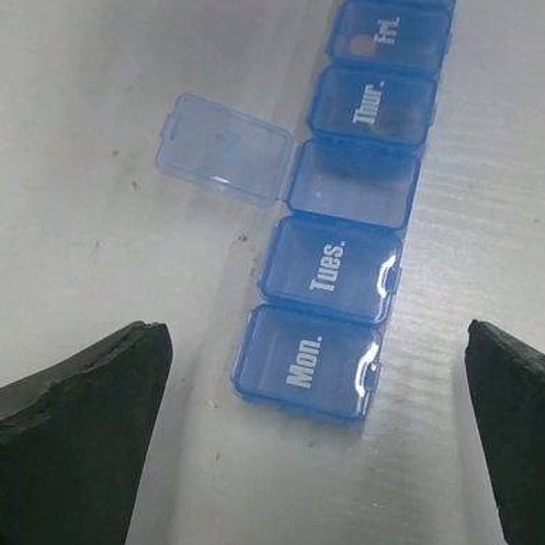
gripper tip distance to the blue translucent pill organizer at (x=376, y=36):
10.6 cm
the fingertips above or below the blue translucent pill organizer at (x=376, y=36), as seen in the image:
below
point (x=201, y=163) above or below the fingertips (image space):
above
